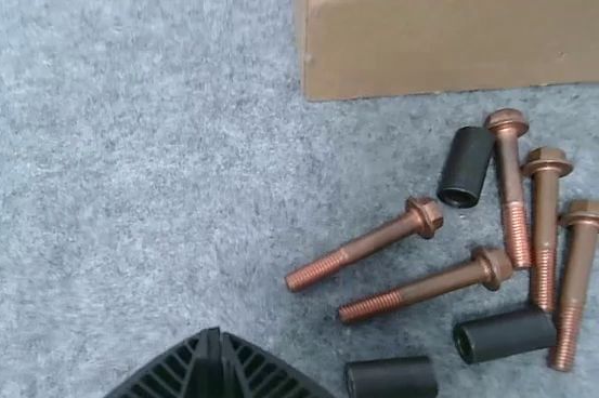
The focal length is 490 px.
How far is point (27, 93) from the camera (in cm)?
27.0
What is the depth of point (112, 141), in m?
0.258
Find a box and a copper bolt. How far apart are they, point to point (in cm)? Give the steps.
Box: at (364, 48), depth ≈ 20.8 cm
Copper bolt: at (506, 123), depth ≈ 22.4 cm
Difference across the image ≈ 7.4 cm
Depth difference = 22.4 − 20.8 = 1.6 cm
Distance = √(difference across the image² + depth difference²) = √(7.4² + 1.6²) = 7.6 cm
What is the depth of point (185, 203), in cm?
24.3
